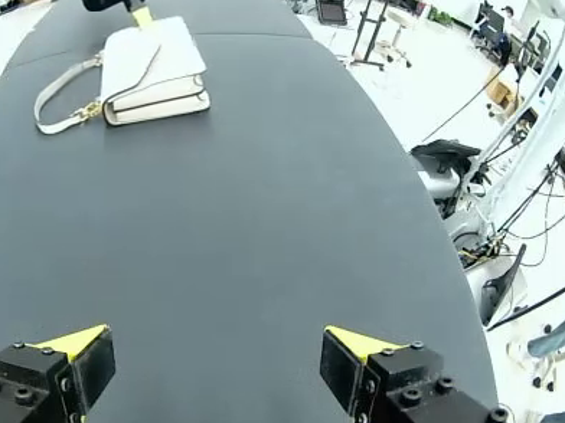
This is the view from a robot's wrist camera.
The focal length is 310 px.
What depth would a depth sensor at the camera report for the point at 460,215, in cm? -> Looks like 110.6 centimetres.
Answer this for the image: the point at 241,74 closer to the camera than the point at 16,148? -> Nope.
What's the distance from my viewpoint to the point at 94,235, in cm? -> Roughly 25.6 centimetres from the viewpoint.
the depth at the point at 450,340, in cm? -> 28.3 centimetres.
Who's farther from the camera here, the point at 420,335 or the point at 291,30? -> The point at 291,30, I'd say.
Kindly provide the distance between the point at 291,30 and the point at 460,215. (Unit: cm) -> Estimated: 95.3 centimetres.
